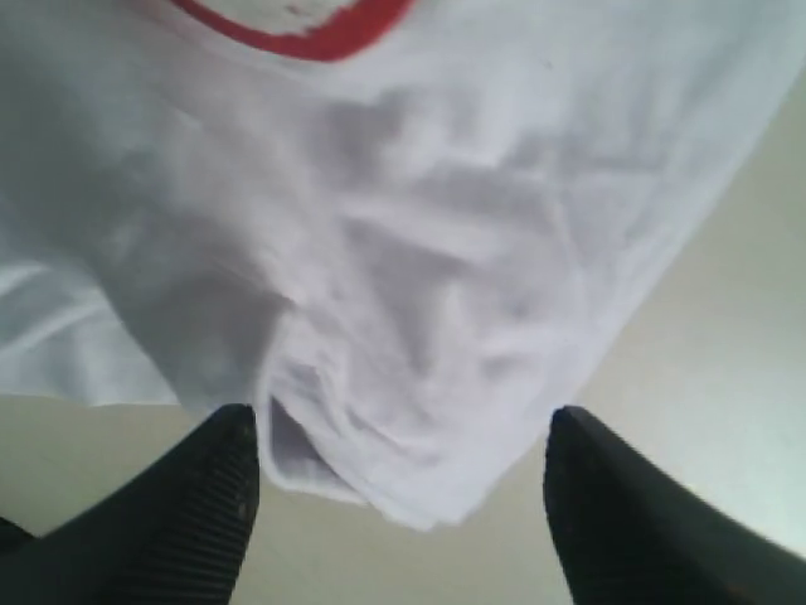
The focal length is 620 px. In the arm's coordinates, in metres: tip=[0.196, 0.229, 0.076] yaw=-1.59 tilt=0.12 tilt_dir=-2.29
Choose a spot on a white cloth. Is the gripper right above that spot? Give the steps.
White cloth: pixel (398, 308)
Going straight down, the gripper lands at: (373, 272)
Offset right in the image ~ 0.008 m
Offset up in the image ~ -0.013 m
Image right, in the arm's axes = (cos(yaw), sin(yaw)) = (cos(-1.59), sin(-1.59)) = (-0.019, -1.000)
Image up, in the arm's axes = (-sin(yaw), cos(yaw)) = (1.000, -0.019)
Move = offset right * image right + offset up * image up = 0.008 * (-0.019, -1.000) + (-0.013) * (1.000, -0.019) = (-0.013, -0.008) m
Goal = tip + move = (0.196, 0.229) + (-0.013, -0.008) = (0.183, 0.221) m
Distance to move = sqrt((-0.013)**2 + (-0.008)**2) = 0.015 m
Lined up (within 0.02 m)? 0.015 < 0.02, so yes
